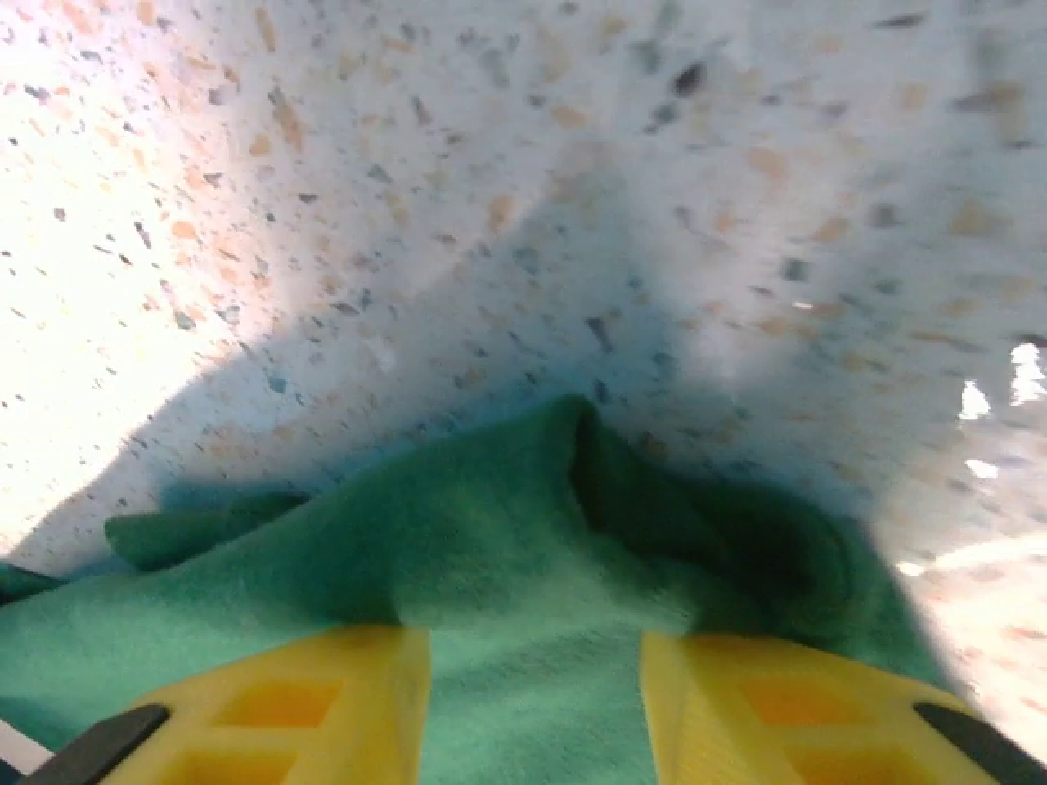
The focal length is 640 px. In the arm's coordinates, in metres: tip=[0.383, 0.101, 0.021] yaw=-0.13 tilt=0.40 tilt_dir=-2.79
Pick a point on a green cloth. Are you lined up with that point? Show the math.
Green cloth: at (524, 556)
Where the gripper would land: (535, 636)
Error right in the picture ≈ -0.001 m
Error up in the picture ≈ 0.018 m
Picture right, in the arm's axes = (cos(yaw), sin(yaw)) = (cos(-0.13), sin(-0.13)) = (0.992, -0.130)
Picture up, in the arm's axes = (-sin(yaw), cos(yaw)) = (0.130, 0.992)
Move = error right · picture right + error up · picture up = -0.001 · (0.992, -0.130) + 0.018 · (0.130, 0.992) = (0.001, 0.018) m
Goal = tip + move = (0.383, 0.101) + (0.001, 0.018) = (0.384, 0.119) m
Distance to move = √(0.001² + 0.018²) = 0.018 m
Lined up (within 0.02 m)? 0.018 < 0.02, so yes
